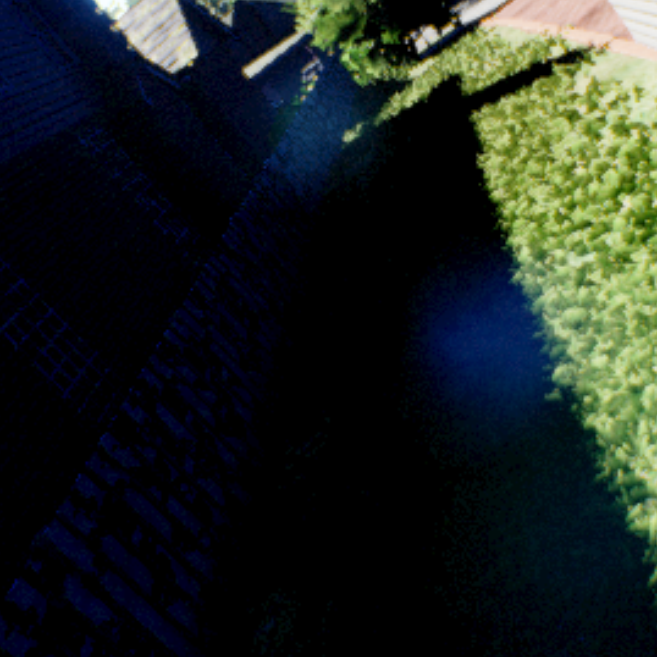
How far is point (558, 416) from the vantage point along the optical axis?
3.92 metres

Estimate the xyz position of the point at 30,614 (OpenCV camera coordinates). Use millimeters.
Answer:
(-1368, 1299, 4045)

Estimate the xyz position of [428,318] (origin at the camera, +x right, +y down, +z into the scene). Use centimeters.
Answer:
(78, -10, 588)

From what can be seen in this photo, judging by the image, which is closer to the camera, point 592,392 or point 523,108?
point 592,392

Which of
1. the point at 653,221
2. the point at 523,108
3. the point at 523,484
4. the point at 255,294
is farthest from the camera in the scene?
the point at 523,108

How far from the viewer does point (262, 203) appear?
33.0ft

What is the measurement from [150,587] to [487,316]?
101 inches

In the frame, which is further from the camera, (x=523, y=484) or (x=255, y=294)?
(x=255, y=294)

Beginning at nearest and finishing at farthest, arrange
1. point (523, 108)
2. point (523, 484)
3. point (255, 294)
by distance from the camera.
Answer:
1. point (523, 484)
2. point (255, 294)
3. point (523, 108)

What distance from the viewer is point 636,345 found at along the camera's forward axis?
3812mm

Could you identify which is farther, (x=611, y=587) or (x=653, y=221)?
(x=653, y=221)

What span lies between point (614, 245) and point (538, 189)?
1576 mm

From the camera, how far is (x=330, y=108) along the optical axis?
17.6m

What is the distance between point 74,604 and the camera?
14.0 feet

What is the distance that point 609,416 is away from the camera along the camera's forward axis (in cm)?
361

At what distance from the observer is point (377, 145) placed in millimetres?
13372

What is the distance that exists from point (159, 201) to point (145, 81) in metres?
3.01

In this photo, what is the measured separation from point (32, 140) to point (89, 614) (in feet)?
32.5

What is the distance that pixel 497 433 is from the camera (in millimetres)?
4110

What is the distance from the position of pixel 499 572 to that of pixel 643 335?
145 centimetres

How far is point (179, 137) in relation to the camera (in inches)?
624

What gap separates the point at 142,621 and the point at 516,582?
2.27 metres

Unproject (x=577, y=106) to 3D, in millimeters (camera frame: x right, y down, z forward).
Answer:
(2546, -2264, 7509)
